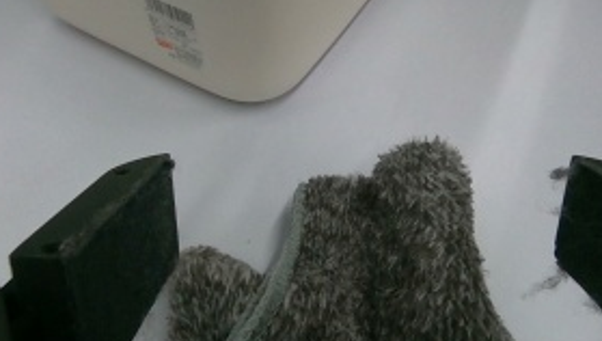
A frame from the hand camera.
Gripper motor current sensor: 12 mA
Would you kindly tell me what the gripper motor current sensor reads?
The gripper motor current sensor reads 12 mA.
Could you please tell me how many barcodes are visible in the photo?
There is one barcode visible.
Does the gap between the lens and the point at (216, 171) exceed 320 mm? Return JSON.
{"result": false}
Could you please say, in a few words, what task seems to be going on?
Picking up a fuzzy cloth
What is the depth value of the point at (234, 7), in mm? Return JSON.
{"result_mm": 183}
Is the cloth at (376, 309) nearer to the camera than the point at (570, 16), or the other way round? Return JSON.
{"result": "cloth at (376, 309)"}
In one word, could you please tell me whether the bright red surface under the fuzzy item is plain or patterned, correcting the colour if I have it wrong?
White
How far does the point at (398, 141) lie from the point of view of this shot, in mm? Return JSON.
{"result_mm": 239}
